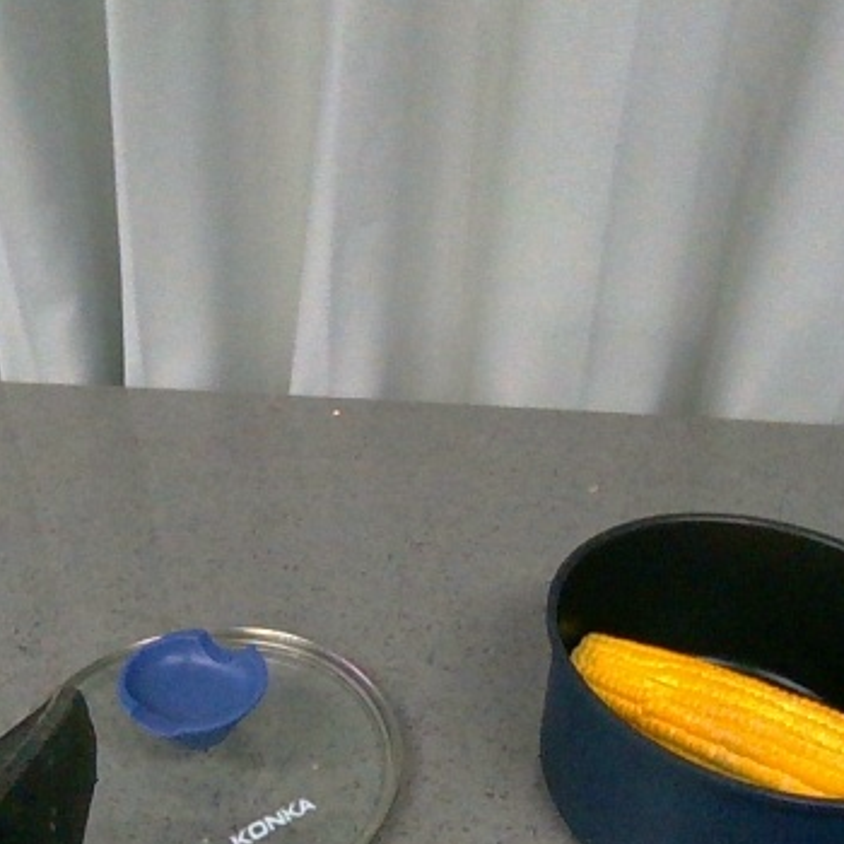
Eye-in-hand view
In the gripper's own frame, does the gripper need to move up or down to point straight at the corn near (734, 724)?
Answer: down
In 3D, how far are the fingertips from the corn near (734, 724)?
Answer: 295 millimeters
